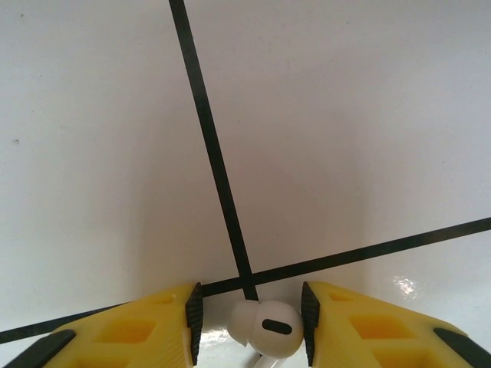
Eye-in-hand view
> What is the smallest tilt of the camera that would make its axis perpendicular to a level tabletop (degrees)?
8
